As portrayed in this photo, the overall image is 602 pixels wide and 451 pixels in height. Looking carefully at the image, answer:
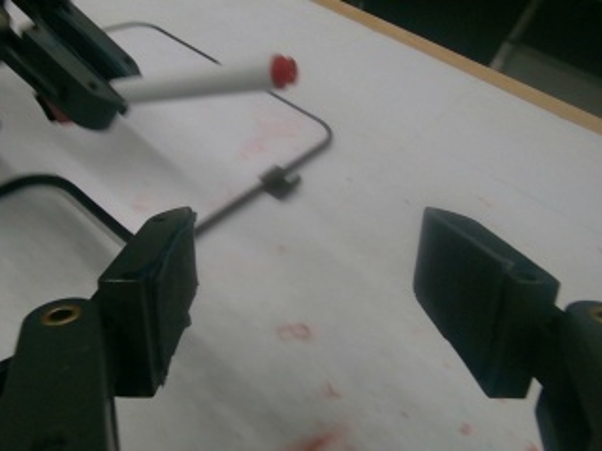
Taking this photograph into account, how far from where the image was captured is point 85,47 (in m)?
0.163

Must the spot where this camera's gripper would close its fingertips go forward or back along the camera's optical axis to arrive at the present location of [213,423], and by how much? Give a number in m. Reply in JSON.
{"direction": "forward", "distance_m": 0.029}

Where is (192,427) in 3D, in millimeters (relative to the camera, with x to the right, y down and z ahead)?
(-38, 71, 140)

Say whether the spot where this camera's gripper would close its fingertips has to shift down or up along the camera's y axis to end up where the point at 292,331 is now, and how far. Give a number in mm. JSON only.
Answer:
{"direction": "down", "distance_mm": 37}

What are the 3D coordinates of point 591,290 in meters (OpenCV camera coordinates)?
(0.159, 0.036, 0.234)

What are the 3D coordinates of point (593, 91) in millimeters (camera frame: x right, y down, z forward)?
(950, -439, 1391)

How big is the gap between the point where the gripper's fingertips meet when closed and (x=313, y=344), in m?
0.073

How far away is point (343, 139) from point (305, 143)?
0.033 metres

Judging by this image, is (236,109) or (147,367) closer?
(147,367)

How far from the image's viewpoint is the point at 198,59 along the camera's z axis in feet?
1.028

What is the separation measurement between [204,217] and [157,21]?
9.42 inches

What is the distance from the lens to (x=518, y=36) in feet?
4.751

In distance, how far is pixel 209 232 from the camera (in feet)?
0.659

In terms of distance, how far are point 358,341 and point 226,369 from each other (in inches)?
2.29

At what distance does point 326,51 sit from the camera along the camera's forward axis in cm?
37.8

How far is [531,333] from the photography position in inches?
3.06

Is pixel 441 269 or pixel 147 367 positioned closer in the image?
pixel 147 367

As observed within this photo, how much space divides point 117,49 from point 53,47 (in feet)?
0.106

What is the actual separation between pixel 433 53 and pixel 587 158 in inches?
8.52

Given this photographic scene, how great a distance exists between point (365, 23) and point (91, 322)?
1.677ft

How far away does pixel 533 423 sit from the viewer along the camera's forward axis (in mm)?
170

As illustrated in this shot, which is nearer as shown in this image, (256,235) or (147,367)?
(147,367)

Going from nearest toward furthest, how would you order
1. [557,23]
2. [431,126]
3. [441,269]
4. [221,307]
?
1. [441,269]
2. [221,307]
3. [431,126]
4. [557,23]

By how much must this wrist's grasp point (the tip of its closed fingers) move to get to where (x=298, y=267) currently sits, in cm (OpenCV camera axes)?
(-0.3, 1.2, 8.6)

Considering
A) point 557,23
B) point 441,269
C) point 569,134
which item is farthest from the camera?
point 557,23

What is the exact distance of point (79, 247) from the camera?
0.177m

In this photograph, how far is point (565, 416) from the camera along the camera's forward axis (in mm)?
67
